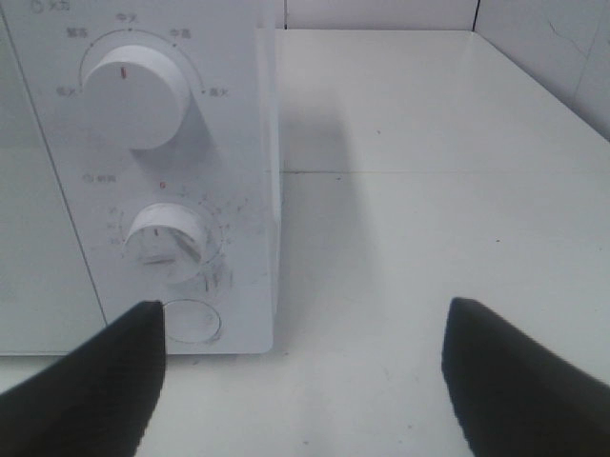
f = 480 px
farther target (pixel <311, 57>, pixel <356, 391>)	pixel <311, 57>
pixel <269, 289> vs pixel <329, 23> closest	pixel <269, 289>
depth at pixel <84, 233>	9.2 inches
